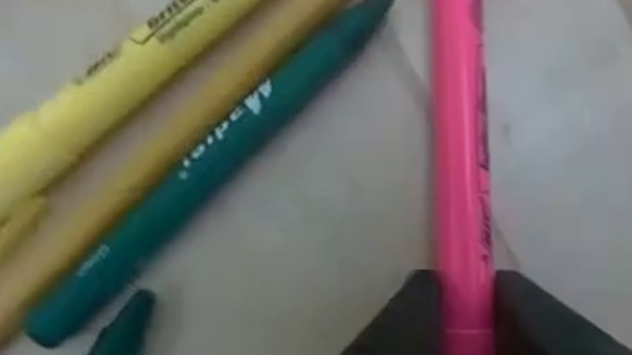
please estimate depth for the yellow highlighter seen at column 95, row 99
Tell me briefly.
Somewhere near 105 mm.
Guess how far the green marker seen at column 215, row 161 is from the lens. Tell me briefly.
Close to 104 mm.
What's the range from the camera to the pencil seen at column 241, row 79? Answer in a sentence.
It's about 107 mm away.
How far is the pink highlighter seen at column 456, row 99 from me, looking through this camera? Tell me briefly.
Close to 100 mm.
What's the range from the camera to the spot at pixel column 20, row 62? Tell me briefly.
111 mm from the camera.
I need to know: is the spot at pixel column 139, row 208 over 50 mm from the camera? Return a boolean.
True
